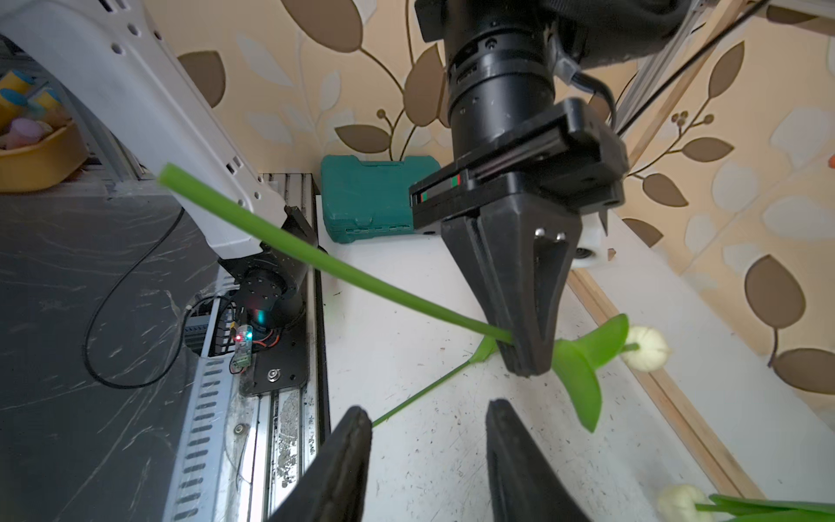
fingertip-to-teal case seen at (366, 209) lateral offset = Left: 103 millimetres
the teal case seen at (366, 209) depth (from camera) = 502 millimetres
